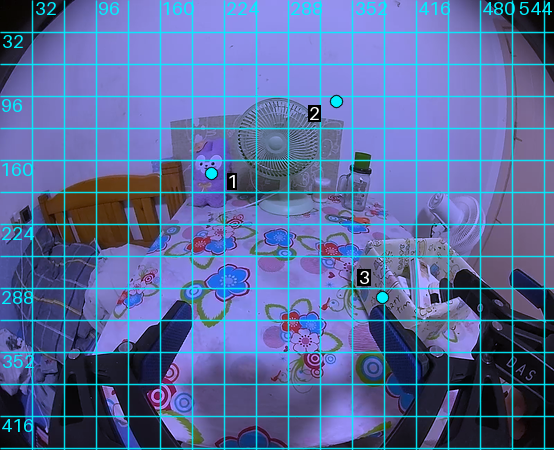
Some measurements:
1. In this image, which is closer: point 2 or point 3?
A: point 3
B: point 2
A
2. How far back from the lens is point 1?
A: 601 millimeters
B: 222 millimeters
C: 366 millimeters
A
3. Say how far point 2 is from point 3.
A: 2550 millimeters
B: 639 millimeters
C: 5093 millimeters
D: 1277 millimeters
B
